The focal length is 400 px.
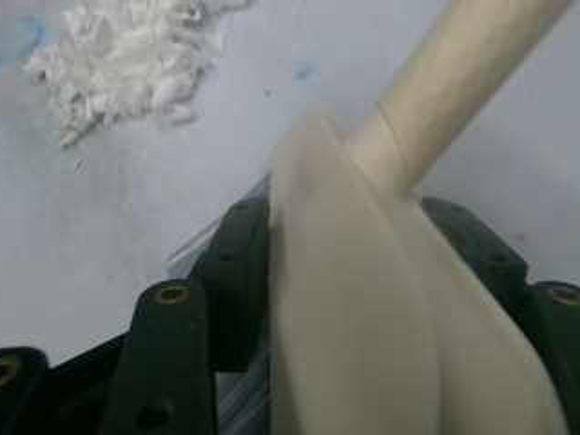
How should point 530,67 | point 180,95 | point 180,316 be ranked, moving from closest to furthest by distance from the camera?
point 180,316
point 530,67
point 180,95

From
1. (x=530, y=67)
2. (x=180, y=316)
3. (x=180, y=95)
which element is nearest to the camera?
(x=180, y=316)

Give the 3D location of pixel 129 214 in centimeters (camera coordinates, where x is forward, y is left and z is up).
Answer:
(19.3, 7.6, 0.1)

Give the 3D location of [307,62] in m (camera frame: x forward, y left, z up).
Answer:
(0.208, -0.009, 0.082)

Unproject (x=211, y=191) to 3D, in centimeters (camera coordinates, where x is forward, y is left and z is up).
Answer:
(18.8, 3.7, 1.2)

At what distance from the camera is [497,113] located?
0.17 meters

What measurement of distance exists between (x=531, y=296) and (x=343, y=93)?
149 millimetres

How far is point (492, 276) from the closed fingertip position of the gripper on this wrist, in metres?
0.04

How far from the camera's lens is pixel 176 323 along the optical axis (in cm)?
6.5

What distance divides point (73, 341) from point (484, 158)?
0.19 m

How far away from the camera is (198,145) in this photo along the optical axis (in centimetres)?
20.1

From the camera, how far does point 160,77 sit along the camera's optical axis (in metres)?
0.21

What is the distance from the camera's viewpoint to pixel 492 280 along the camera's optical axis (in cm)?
7.3

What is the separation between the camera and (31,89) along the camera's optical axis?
0.809 ft

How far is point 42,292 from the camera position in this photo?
0.19m

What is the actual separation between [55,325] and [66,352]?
0.01m

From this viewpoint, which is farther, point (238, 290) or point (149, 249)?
point (149, 249)

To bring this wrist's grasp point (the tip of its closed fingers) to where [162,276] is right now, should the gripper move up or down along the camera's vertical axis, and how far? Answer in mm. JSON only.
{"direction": "down", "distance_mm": 19}

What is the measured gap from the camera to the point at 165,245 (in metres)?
0.18

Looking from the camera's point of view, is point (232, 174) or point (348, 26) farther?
point (348, 26)

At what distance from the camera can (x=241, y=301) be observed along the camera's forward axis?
7.4 cm

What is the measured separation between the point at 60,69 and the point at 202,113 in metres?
0.09

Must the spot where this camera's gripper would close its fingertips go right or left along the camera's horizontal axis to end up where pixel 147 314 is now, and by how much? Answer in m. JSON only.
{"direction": "left", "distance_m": 0.039}

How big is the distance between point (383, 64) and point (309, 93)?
4.1cm

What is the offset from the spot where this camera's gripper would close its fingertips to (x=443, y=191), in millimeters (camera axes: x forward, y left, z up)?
(52, -50, 18)

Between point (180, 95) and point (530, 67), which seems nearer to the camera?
point (530, 67)
